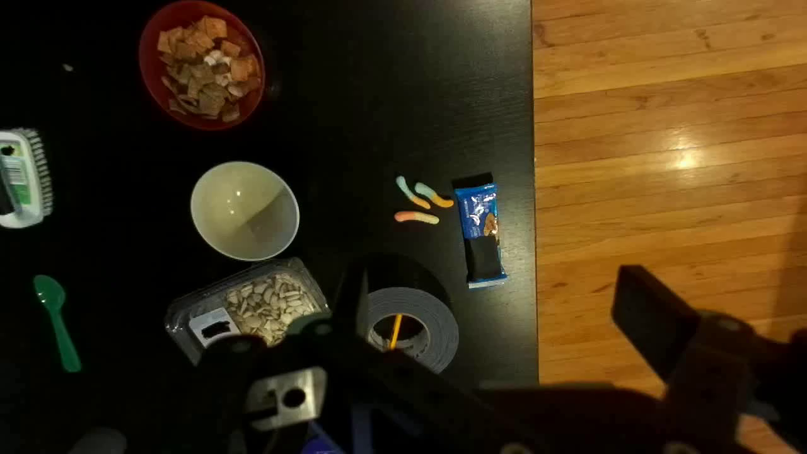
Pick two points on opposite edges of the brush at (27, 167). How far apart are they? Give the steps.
Physical size ≈ 11.1 cm
Edge pixels: (27, 128), (27, 227)
Apparent size = 227 − 128 = 99 px
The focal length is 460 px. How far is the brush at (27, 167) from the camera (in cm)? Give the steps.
Depth = focal length × physical size ÷ apparent size = 460 × 11.1 ÷ 99 = 51.6 cm
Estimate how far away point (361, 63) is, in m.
0.50
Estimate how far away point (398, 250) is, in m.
0.59
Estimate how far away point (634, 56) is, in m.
1.24
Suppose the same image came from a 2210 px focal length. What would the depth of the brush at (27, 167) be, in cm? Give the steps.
Depth = focal length × physical size ÷ apparent size = 2210 × 11.1 ÷ 99 = 247.8 cm
